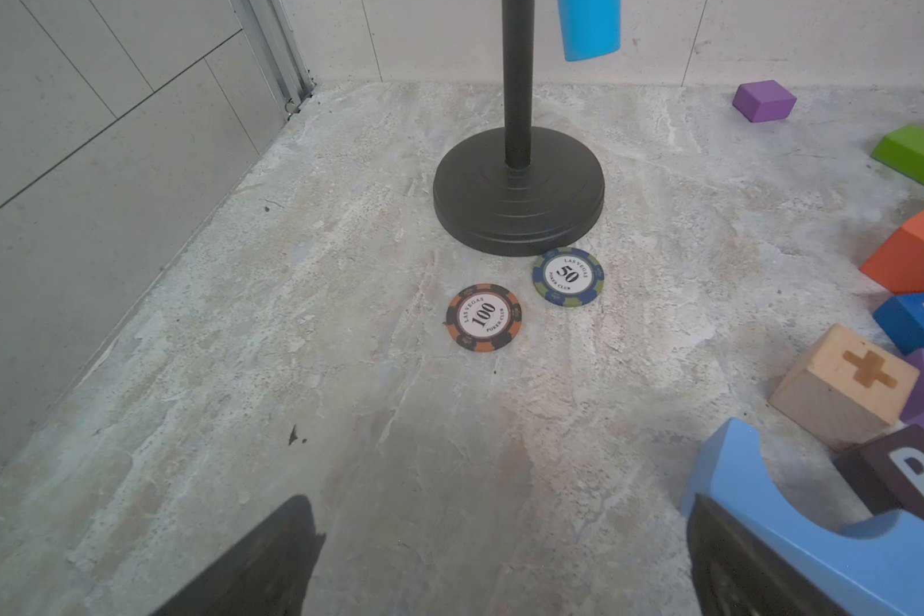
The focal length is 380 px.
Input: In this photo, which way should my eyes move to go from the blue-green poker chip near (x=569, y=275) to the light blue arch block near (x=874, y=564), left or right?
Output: Right.
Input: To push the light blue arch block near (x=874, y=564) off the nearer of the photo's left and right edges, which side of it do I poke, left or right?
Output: Left.
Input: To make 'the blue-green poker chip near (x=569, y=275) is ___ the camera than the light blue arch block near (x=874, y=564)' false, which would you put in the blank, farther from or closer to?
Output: Closer to.
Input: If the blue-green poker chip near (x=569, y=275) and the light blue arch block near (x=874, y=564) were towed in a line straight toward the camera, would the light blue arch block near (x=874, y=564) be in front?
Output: Yes.
